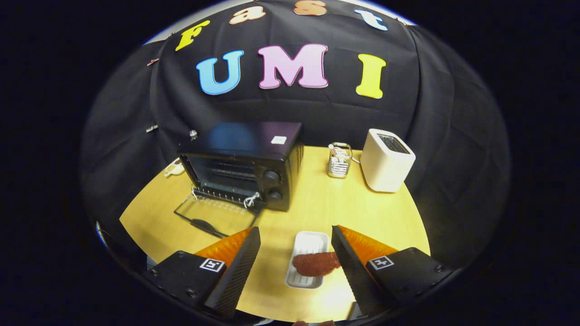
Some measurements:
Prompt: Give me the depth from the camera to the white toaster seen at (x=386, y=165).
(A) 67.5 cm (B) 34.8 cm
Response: B

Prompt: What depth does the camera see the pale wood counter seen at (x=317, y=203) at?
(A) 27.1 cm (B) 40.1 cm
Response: B

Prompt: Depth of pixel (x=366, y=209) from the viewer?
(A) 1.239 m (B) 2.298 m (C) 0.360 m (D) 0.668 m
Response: C

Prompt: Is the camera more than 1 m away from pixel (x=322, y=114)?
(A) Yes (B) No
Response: B

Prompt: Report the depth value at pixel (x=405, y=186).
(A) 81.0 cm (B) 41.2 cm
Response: B

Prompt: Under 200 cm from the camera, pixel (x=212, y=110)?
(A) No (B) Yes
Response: B

